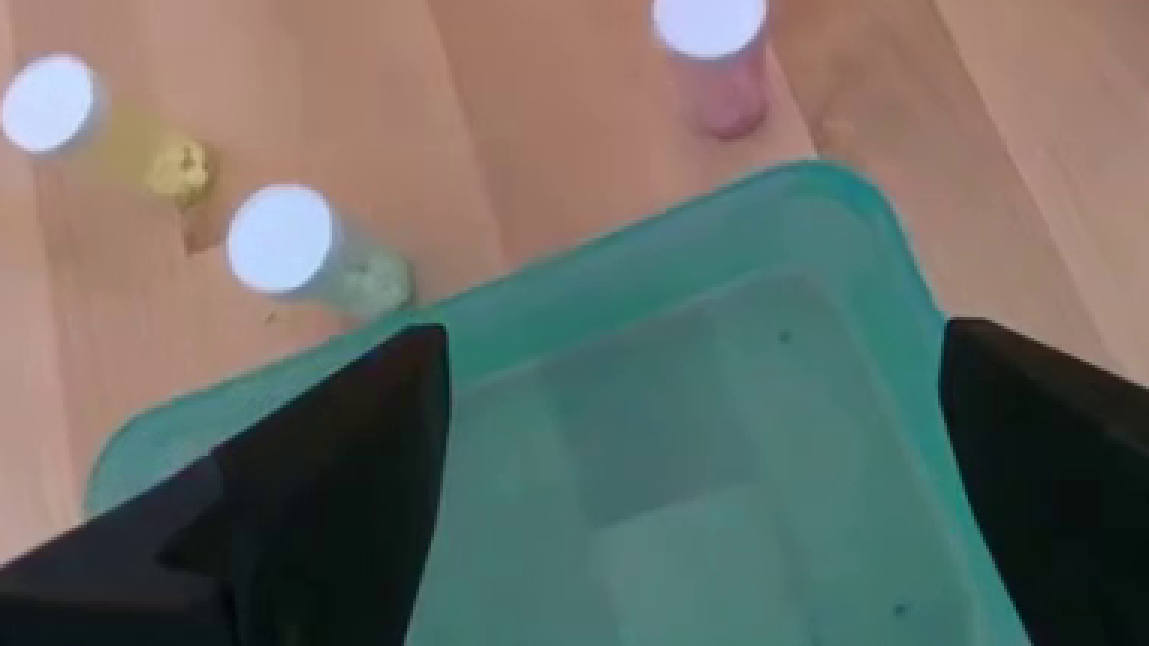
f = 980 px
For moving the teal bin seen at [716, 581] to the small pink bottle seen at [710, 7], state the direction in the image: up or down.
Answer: up
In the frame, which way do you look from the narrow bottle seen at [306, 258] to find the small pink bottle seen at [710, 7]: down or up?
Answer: up
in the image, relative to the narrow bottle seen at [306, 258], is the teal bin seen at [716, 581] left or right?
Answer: right
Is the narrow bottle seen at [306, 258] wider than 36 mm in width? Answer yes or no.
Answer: no
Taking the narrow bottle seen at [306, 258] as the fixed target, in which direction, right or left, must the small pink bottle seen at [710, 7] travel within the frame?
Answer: left
